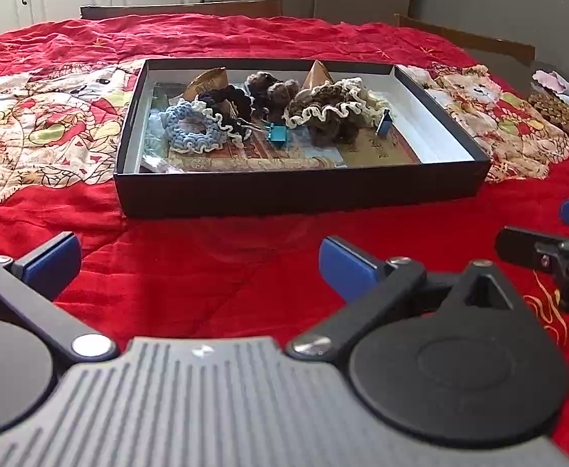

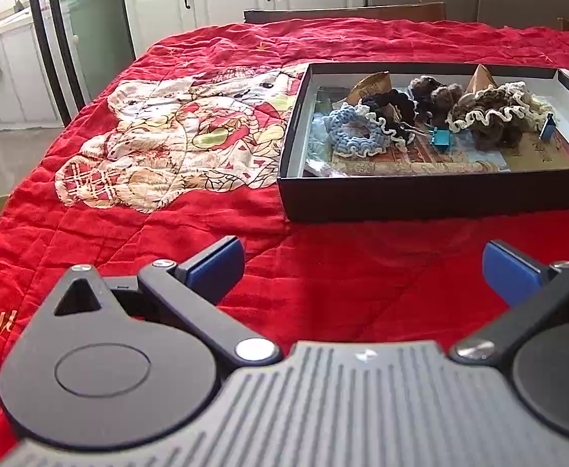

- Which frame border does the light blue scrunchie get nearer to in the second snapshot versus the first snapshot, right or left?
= right
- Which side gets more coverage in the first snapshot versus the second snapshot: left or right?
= right
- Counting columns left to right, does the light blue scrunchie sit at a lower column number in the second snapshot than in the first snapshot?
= no
